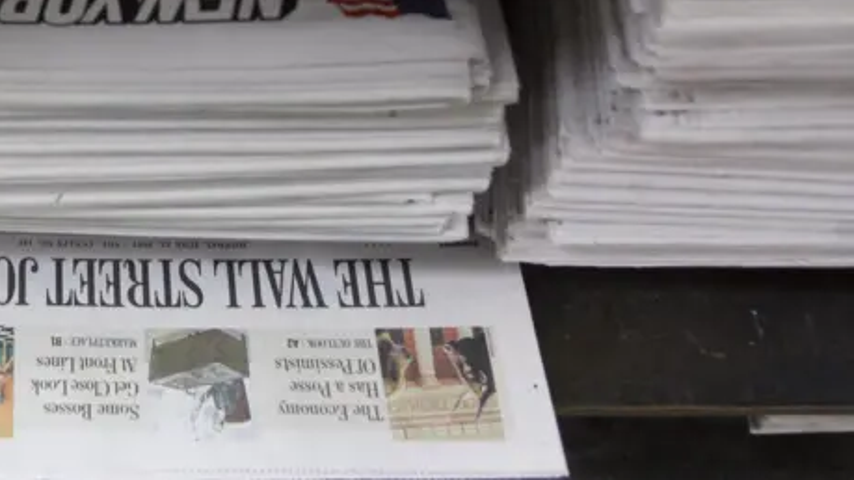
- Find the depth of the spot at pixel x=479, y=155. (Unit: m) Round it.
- The camera is 0.69 meters from the spot at pixel x=479, y=155.
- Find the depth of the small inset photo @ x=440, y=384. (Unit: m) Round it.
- The camera is 0.73 meters from the small inset photo @ x=440, y=384.
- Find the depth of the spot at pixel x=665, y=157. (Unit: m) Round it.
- The camera is 0.68 meters from the spot at pixel x=665, y=157.
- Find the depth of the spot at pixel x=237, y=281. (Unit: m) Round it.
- The camera is 0.75 meters from the spot at pixel x=237, y=281.
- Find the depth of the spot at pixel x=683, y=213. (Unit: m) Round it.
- The camera is 0.70 meters from the spot at pixel x=683, y=213.
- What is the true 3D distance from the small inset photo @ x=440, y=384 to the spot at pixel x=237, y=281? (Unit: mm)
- About 87 millimeters.
